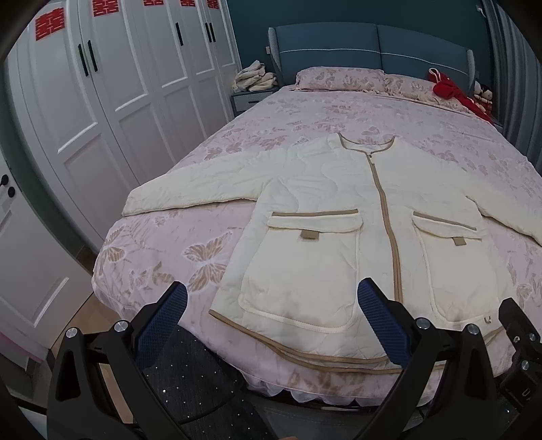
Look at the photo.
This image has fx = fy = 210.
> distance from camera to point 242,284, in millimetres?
approx. 276 millimetres
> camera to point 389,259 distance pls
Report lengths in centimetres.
approx. 26.6 centimetres
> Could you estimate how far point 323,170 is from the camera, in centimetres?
approx. 46.2 centimetres
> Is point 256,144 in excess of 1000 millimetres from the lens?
no
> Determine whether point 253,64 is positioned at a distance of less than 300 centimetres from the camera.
yes
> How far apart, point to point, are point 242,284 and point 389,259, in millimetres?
approx. 215 millimetres
